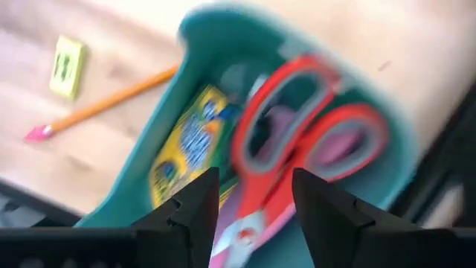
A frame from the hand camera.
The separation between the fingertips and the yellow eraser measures 20.4 centimeters.
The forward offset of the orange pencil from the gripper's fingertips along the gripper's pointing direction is 11.9 centimeters.
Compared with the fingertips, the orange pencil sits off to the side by 19.4 centimeters left.
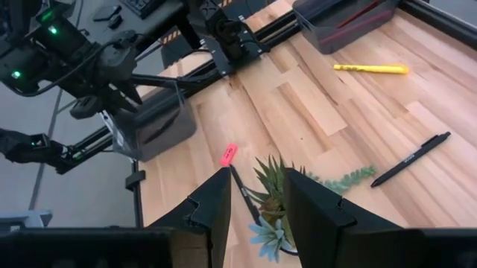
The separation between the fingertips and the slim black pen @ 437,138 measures 40.7 centimeters.
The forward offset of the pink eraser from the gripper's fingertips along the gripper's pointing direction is 37.1 centimeters.
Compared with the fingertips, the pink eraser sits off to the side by 3.4 centimeters left.
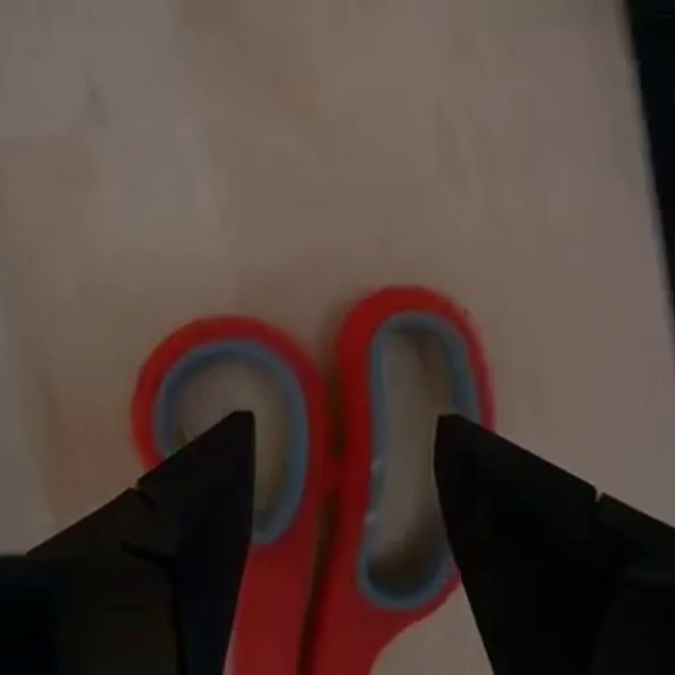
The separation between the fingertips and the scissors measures 4.8 centimeters.
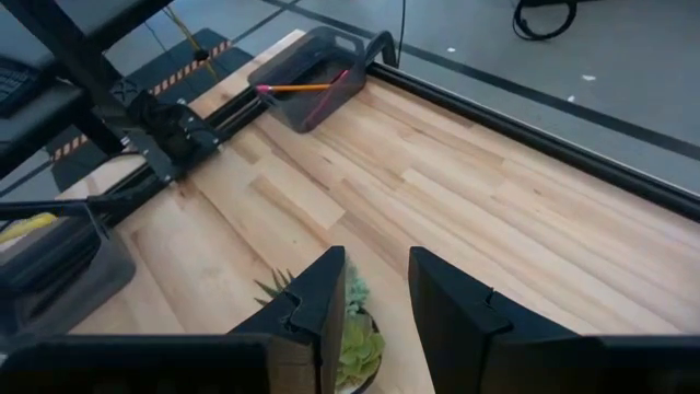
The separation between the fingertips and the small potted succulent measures 26.2 centimeters.
